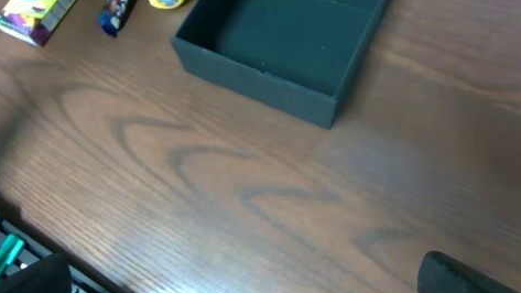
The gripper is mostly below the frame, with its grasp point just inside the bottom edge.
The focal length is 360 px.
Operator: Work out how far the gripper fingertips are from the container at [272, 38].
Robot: Approx. 42.7cm
